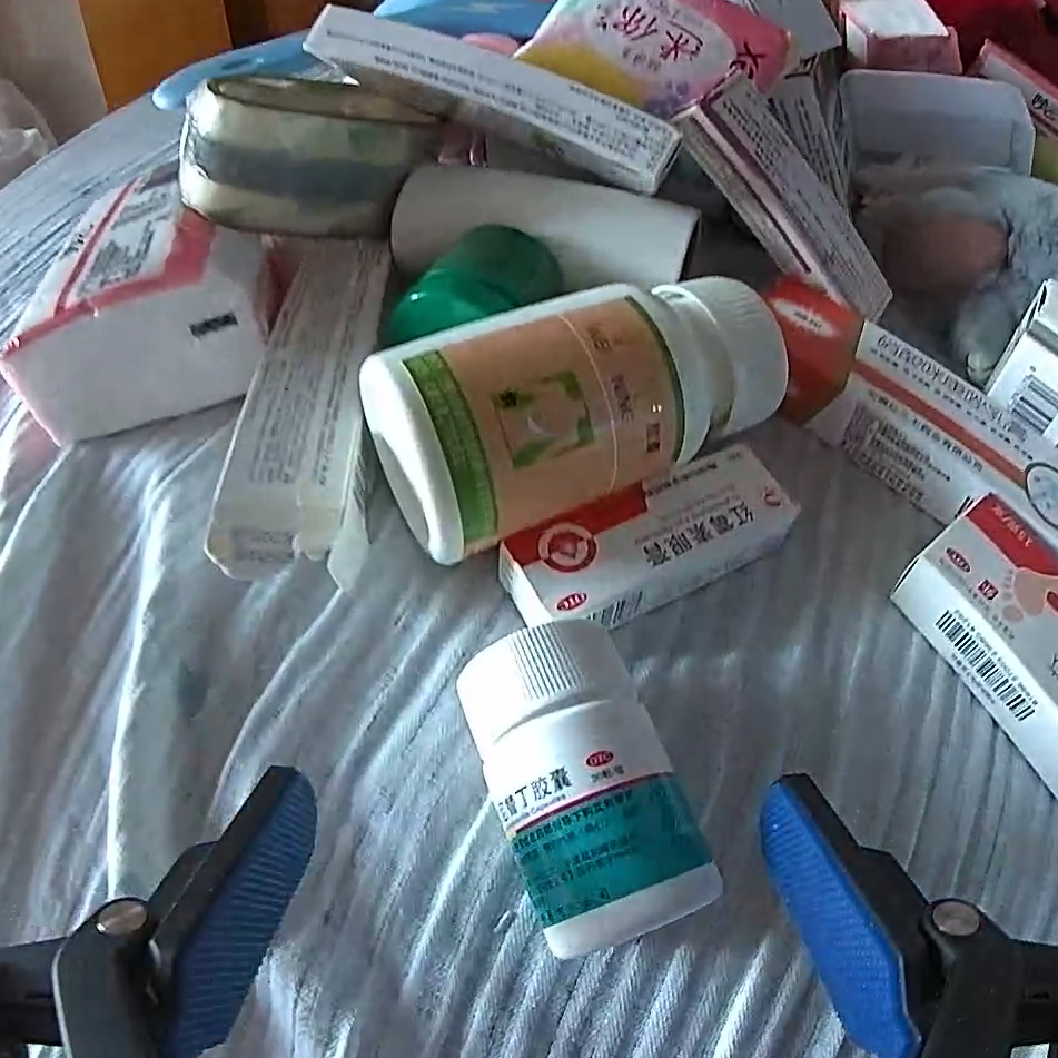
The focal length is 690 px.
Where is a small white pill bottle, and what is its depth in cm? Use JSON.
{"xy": [591, 802], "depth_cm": 11.2}
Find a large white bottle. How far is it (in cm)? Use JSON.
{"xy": [569, 413], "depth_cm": 14.2}
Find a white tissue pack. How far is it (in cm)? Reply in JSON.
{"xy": [135, 335], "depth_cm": 16.9}
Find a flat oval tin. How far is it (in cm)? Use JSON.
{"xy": [302, 157], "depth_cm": 16.9}
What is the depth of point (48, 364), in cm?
16.6
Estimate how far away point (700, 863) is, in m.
0.111
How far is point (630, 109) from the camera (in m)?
0.157
